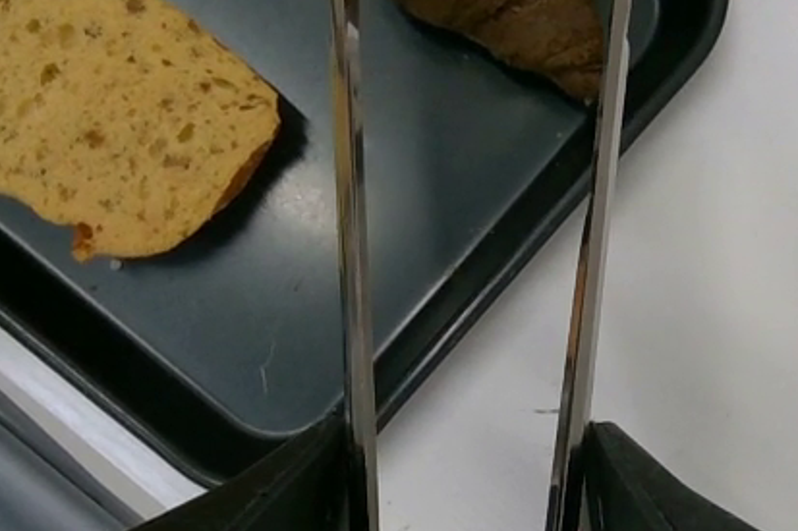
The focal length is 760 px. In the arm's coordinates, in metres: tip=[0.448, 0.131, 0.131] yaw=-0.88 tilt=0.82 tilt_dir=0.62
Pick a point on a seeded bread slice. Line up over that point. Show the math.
Seeded bread slice: at (85, 103)
Where the gripper would land: (458, 376)
Offset right in the image ≈ -0.112 m
Offset up in the image ≈ 0.086 m
Image right, in the arm's axes = (cos(yaw), sin(yaw)) = (cos(-0.88), sin(-0.88)) = (0.637, -0.771)
Image up, in the arm's axes = (-sin(yaw), cos(yaw)) = (0.771, 0.637)
Move = offset right · image right + offset up · image up = -0.112 · (0.637, -0.771) + 0.086 · (0.771, 0.637) = (-0.005, 0.141) m
Goal = tip + move = (0.448, 0.131) + (-0.005, 0.141) = (0.443, 0.272) m
Length of the move = √((-0.005)² + 0.141²) = 0.141 m
Lined up before moving (within 0.02 m)? 0.141 ≥ 0.02, so no
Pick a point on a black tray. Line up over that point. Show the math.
Black tray: at (205, 344)
Where the gripper would land: (458, 376)
Offset right in the image ≈ -0.086 m
Offset up in the image ≈ 0.011 m
Image right, in the arm's axes = (cos(yaw), sin(yaw)) = (cos(-0.88), sin(-0.88)) = (0.637, -0.771)
Image up, in the arm's axes = (-sin(yaw), cos(yaw)) = (0.771, 0.637)
Move = offset right · image right + offset up · image up = -0.086 · (0.637, -0.771) + 0.011 · (0.771, 0.637) = (-0.046, 0.073) m
Goal = tip + move = (0.448, 0.131) + (-0.046, 0.073) = (0.402, 0.204) m
Length of the move = √((-0.046)² + 0.073²) = 0.086 m
Lined up before moving (within 0.02 m)? 0.086 ≥ 0.02, so no
